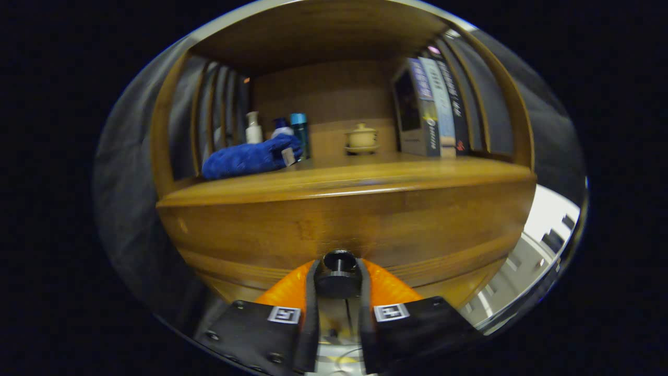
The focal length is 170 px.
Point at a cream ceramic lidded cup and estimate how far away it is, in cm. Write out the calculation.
Location: (361, 137)
Edge pixels: (346, 140), (376, 137)
Apparent size = sqrt((376 - 346)**2 + (140 - 137)**2) = 30 px
Actual size ~ 7.2 cm
Depth = focal length * actual size / apparent size = 170 * 7.2 / 30 = 40.8 cm
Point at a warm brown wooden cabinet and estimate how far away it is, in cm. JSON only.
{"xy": [344, 230], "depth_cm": 13.4}
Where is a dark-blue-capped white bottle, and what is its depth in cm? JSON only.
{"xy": [282, 126], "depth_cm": 40.7}
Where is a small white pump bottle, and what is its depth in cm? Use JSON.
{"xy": [253, 128], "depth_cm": 41.0}
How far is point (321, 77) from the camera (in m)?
0.399
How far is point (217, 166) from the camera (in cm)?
25.0
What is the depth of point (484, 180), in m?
0.119
